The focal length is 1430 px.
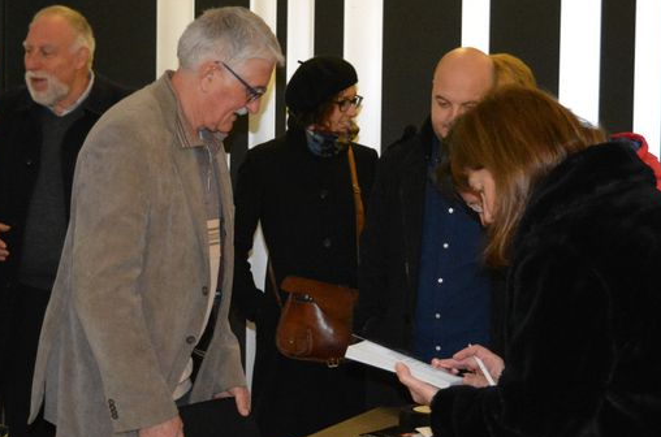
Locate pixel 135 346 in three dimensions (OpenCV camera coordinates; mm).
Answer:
(-443, 292, 3249)

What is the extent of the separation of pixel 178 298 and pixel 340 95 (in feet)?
5.85

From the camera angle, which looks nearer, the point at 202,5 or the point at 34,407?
the point at 34,407

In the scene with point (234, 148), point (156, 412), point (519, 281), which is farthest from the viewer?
point (234, 148)

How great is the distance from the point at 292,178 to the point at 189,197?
5.59 ft

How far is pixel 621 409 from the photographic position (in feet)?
7.47

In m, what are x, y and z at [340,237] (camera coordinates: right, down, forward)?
(0.03, 0.07, 5.13)

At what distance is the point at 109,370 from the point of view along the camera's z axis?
3232 mm

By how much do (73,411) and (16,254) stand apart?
2.23 metres

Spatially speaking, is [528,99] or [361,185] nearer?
[528,99]

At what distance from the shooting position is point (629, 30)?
24.1ft

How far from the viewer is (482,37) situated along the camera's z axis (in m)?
7.51

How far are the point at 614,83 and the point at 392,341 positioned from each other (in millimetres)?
3309

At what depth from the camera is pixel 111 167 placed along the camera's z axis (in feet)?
10.9

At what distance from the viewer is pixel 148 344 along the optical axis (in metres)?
3.27

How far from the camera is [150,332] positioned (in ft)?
11.1

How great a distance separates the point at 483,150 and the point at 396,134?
5.08m

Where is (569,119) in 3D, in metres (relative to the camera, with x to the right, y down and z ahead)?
(0.42, -0.17, 2.51)

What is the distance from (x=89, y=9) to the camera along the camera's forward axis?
26.1ft

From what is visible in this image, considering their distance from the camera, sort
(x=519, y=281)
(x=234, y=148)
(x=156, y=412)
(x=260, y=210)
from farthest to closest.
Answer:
(x=234, y=148), (x=260, y=210), (x=156, y=412), (x=519, y=281)

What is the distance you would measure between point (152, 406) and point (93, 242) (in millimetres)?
398

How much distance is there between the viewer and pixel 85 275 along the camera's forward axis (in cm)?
326
